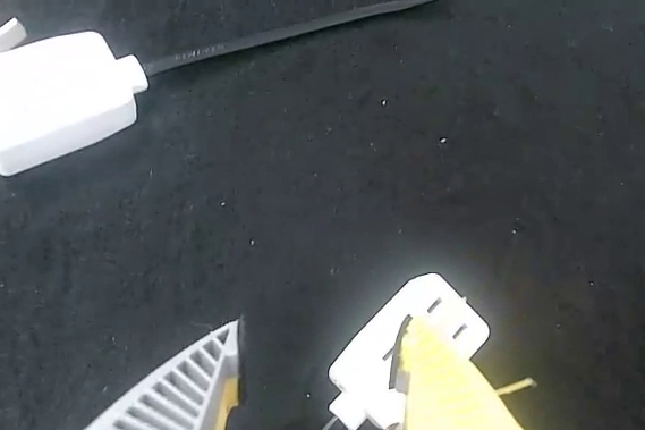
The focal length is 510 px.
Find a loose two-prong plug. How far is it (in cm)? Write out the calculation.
Position in the image: (45, 95)
Opposite edges: (40, 164), (49, 38)
Size in pixels = sqrt((49 - 40)**2 + (164 - 38)**2) = 126 px
Actual size ~ 4.1 cm
Distance from the camera = focal length * actual size / size in pixels = 510 * 4.1 / 126 = 16.6 cm
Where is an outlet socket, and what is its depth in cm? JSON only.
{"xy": [373, 344], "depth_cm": 16.7}
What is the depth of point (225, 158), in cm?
19.3
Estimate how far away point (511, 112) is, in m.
0.221
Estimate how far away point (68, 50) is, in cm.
17.2
